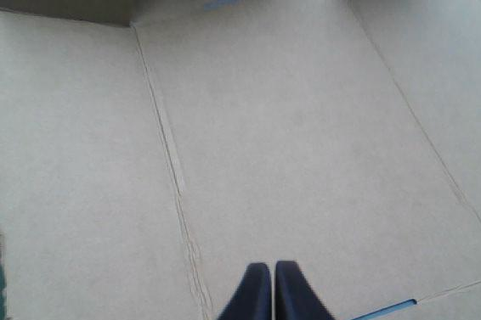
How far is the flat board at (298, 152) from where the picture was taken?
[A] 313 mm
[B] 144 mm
A
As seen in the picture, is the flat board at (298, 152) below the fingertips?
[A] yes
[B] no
B
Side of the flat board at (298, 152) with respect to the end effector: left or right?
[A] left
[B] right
B
